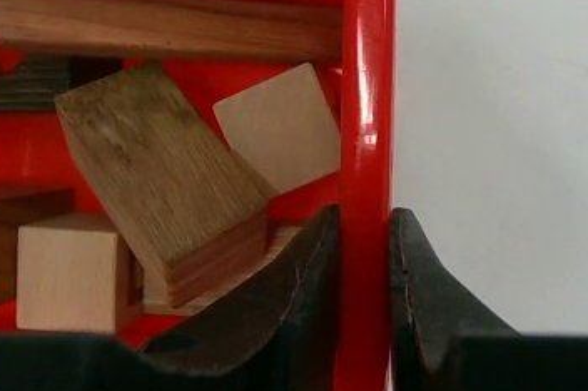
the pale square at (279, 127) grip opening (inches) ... 1.2
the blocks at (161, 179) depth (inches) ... 7.2
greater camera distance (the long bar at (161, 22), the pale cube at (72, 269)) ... pale cube
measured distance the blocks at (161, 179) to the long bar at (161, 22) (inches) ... 1.8
